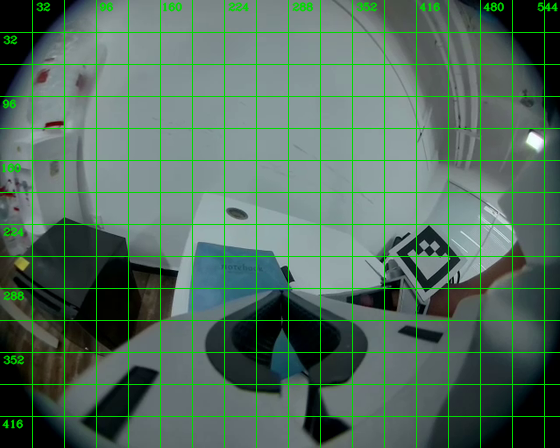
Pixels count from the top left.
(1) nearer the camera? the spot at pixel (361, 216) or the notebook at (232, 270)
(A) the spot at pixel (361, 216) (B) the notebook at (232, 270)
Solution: B
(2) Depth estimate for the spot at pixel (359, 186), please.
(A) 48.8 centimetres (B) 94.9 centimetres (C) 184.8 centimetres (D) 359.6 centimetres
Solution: B
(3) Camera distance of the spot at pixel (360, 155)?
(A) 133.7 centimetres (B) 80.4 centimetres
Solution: B
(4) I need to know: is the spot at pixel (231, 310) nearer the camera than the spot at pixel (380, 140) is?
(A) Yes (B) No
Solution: A
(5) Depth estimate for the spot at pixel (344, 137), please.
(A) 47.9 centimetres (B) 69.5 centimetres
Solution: B
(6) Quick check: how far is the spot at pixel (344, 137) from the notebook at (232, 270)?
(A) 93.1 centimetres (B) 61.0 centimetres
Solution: A
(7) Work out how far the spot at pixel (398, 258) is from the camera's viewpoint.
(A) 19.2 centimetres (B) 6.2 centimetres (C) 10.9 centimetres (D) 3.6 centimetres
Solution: C
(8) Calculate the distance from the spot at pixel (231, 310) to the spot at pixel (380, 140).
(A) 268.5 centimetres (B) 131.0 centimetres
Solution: B
